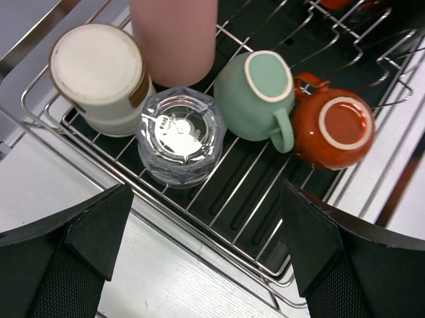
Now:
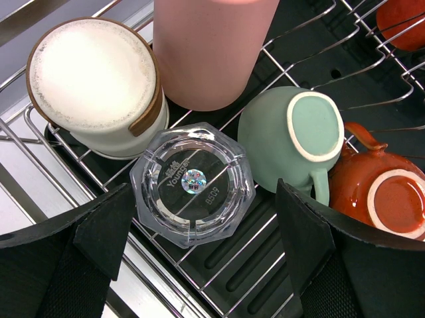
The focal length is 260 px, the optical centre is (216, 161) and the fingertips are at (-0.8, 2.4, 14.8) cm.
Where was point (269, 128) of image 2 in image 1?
[234, 85]
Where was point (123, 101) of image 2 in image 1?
[121, 78]
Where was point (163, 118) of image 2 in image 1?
[153, 94]
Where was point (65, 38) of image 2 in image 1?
[70, 41]
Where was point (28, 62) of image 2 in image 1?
[49, 62]
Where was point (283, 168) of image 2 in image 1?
[251, 115]
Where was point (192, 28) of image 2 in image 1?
[160, 19]
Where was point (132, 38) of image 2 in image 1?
[119, 33]
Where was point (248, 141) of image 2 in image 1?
[222, 101]
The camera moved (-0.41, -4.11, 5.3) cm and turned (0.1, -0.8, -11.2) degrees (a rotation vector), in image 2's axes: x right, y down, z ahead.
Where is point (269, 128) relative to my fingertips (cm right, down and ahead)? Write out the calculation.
Match in image 1: (234, 85)
Lens distortion: small
Corrected for the turn = (234, 85) rotated by (-0.1, 0.8, 11.2) degrees = (252, 91)
Shift in y = 91 - 128 = -37 px
Pixels from centre = 91 - 161 = -70 px
Depth = (focal length * move down - pixels from centre * move ahead) / shift = (260 * (-4.11) - (-70) * 5.3) / (-37) = (-1068.6 - (-371)) / (-37) = -697.6 / (-37) = 18.9 cm
Right of the camera = (x - centre x) * depth / focal length = (269 - 216) * 18.9 / 260 = 3.9 cm
Down from the camera = (y - centre y) * depth / focal length = (128 - 161) * 18.9 / 260 = -2.4 cm
From the fingertips = (right, down, depth) - fingertips = (3.9, -2.4, 18.9) - (-0.8, 2.4, 14.8) = (4.7, -4.8, 4.1) cm
If I closed now, would that point be between the fingertips? no
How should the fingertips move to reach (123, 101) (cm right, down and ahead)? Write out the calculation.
Match in image 1: (121, 78)
Lens distortion: small
Corrected for the turn = (121, 78) rotated by (-0.1, 0.8, 11.2) degrees = (143, 62)
Shift in y = 62 - 101 = -39 px
Pixels from centre = 62 - 161 = -99 px
Depth = (focal length * move down - pixels from centre * move ahead) / shift = (260 * (-4.11) - (-99) * 5.3) / (-39) = (-1068.6 - (-524.7)) / (-39) = -543.9 / (-39) = 13.9 cm
Right of the camera = (x - centre x) * depth / focal length = (123 - 216) * 13.9 / 260 = -5.0 cm
Down from the camera = (y - centre y) * depth / focal length = (101 - 161) * 13.9 / 260 = -3.2 cm
From the fingertips = (right, down, depth) - fingertips = (-5.0, -3.2, 13.9) - (-0.8, 2.4, 14.8) = (-4.2, -5.6, -0.9) cm
If I closed now, would that point be between the fingertips? no
